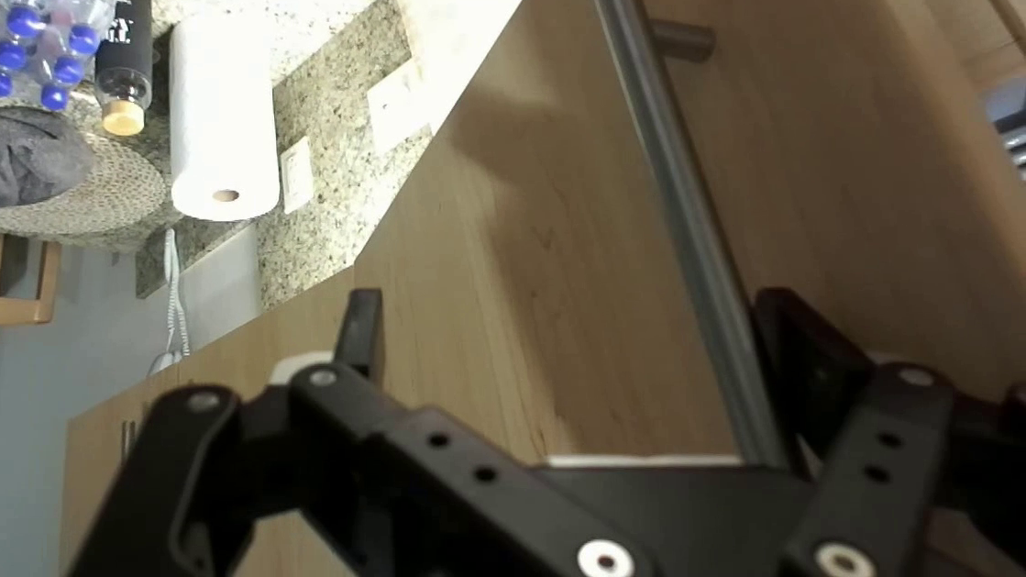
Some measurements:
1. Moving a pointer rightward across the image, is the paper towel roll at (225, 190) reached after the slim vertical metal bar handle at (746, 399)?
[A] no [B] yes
A
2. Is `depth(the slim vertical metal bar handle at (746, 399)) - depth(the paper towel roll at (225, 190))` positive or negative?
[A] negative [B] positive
A
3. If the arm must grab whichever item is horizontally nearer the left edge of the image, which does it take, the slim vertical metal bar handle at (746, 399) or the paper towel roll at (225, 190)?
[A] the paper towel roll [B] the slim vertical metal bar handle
A
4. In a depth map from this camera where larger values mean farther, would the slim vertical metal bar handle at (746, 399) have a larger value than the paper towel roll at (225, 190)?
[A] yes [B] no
B
